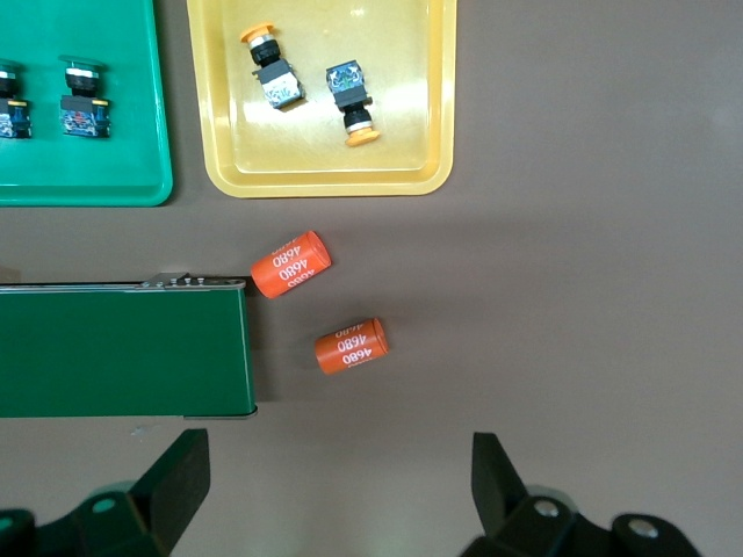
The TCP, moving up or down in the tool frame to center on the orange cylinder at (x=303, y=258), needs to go forty-five millimetres up.
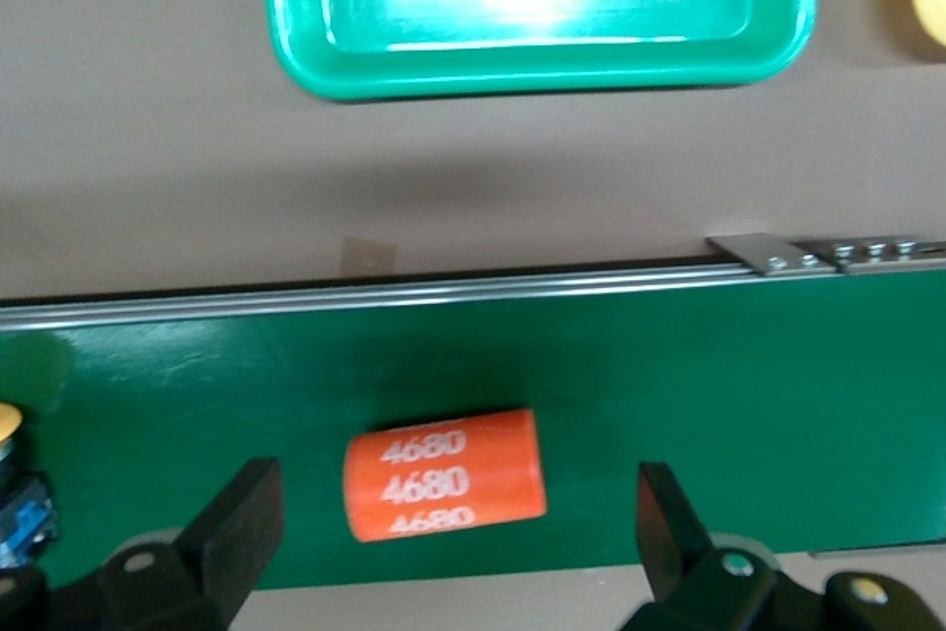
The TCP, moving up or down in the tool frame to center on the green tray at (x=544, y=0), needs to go one hundred seventy millimetres up.
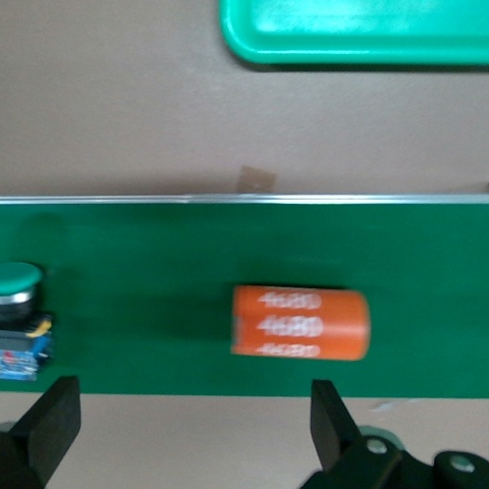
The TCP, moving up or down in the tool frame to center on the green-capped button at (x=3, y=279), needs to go twenty-seven millimetres up.
